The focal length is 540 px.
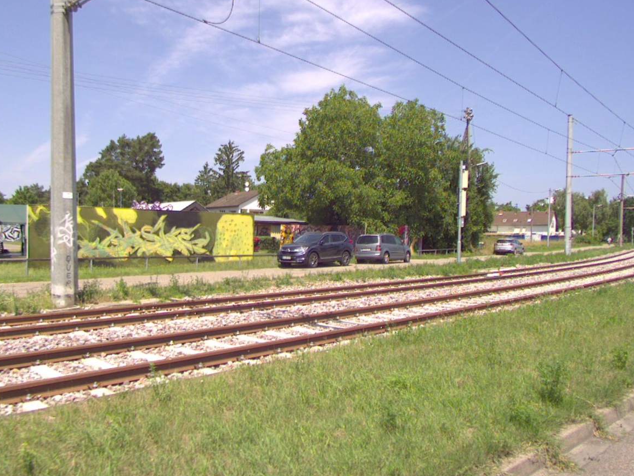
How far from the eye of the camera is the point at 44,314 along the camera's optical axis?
9.21 metres

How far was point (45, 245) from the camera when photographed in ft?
81.7

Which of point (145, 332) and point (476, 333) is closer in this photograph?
point (476, 333)

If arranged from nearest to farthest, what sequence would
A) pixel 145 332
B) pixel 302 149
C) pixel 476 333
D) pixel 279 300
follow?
pixel 476 333
pixel 145 332
pixel 279 300
pixel 302 149

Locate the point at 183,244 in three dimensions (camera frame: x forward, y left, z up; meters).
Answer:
(31.47, 7.89, -0.37)

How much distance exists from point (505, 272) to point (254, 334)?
722 inches

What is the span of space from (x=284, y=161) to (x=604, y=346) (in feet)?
137

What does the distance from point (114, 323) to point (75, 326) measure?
25.4 inches

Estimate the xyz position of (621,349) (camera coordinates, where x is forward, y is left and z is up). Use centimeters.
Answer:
(680, -341, -123)

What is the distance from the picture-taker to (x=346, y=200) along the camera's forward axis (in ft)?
137

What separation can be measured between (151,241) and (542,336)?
25327 millimetres

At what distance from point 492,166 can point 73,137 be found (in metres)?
42.5

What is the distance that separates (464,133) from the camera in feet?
158

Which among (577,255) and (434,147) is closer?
(577,255)

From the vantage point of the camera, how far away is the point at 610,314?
9801 millimetres

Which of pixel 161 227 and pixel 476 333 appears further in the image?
pixel 161 227

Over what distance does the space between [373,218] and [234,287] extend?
30.8 metres

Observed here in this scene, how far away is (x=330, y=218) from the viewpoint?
50.3 metres

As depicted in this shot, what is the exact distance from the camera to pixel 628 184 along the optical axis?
283 ft

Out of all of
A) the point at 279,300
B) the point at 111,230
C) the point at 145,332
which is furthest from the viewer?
the point at 111,230

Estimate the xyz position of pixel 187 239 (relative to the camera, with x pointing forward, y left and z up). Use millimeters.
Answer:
(31611, 7701, -82)

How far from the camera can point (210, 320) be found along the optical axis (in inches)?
372

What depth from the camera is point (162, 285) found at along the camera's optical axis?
1526 centimetres
